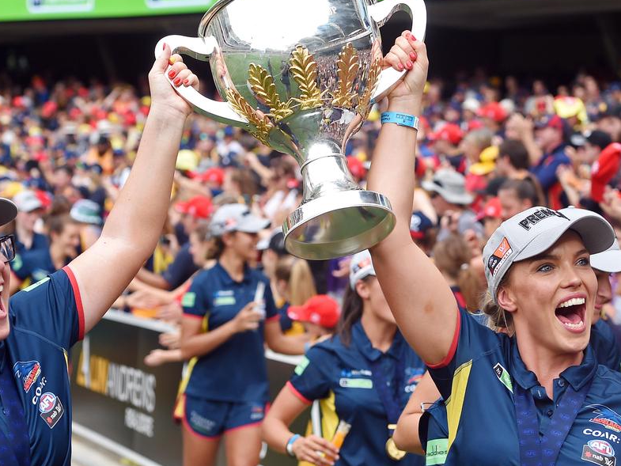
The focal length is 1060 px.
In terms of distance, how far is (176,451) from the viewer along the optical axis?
787cm

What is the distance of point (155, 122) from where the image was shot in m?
2.79

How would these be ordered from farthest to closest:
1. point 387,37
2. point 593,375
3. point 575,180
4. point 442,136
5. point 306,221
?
point 387,37 > point 442,136 > point 575,180 > point 593,375 > point 306,221

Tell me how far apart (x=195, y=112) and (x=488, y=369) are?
3.40 ft

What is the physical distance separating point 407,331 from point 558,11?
1636cm

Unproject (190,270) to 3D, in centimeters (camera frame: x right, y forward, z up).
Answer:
(-99, 866, -31)

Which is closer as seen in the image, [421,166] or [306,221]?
[306,221]

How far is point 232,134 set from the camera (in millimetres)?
16629

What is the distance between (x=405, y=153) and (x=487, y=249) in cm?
45

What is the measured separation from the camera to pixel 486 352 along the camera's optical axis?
272 cm

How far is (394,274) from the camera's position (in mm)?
2550

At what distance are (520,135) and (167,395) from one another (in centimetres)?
374

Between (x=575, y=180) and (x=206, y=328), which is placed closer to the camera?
(x=206, y=328)

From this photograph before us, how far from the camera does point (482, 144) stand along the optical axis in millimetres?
10312

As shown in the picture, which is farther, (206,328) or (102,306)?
(206,328)

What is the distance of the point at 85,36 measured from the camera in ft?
93.2

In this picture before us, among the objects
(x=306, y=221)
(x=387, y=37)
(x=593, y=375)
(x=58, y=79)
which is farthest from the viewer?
(x=58, y=79)

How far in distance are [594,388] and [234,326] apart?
3.70 metres

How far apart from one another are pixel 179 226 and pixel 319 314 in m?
4.26

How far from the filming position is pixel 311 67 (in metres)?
2.38

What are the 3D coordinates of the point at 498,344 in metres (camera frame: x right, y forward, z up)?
(0.49, 2.78, -0.29)

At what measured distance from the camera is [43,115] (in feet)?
75.1

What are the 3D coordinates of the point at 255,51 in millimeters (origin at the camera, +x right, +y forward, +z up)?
(-124, 2390, 410)
